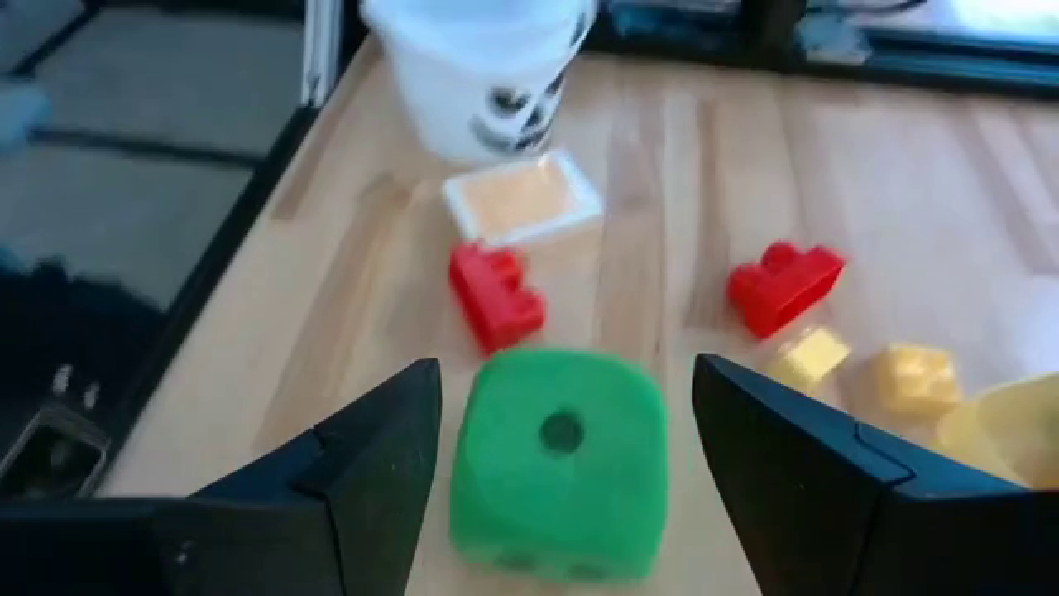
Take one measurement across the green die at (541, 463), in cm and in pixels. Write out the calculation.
Actual size: about 7.7 cm
Opposite edges: (455, 457), (666, 473)
Apparent size = sqrt((666 - 455)^2 + (473 - 457)^2) = 212 px
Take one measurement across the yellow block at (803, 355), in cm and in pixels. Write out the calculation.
Actual size: about 2.2 cm
Opposite edges: (791, 344), (824, 376)
Apparent size = sqrt((824 - 791)^2 + (376 - 344)^2) = 46 px
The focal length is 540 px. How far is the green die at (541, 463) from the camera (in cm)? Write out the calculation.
Depth = focal length * actual size / apparent size = 540 * 7.7 / 212 = 19.6 cm
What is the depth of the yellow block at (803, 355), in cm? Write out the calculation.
Depth = focal length * actual size / apparent size = 540 * 2.2 / 46 = 25.8 cm
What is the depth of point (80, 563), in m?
0.034
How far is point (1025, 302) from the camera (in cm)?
34.1
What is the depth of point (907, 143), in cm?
43.1
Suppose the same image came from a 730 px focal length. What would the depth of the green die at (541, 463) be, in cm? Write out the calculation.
Depth = focal length * actual size / apparent size = 730 * 7.7 / 212 = 26.5 cm
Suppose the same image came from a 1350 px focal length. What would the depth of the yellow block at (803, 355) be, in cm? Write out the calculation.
Depth = focal length * actual size / apparent size = 1350 * 2.2 / 46 = 64.6 cm
